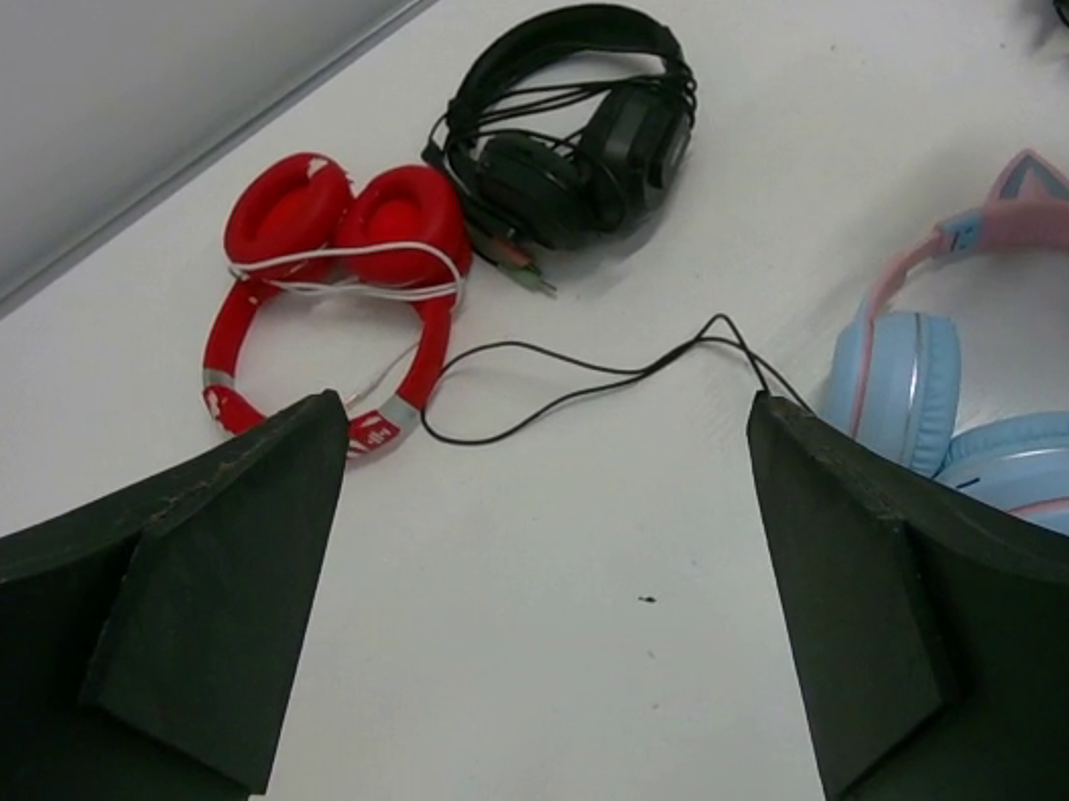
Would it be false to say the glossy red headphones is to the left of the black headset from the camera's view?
no
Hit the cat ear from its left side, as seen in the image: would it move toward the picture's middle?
no
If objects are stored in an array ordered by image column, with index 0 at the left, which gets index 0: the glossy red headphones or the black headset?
the glossy red headphones
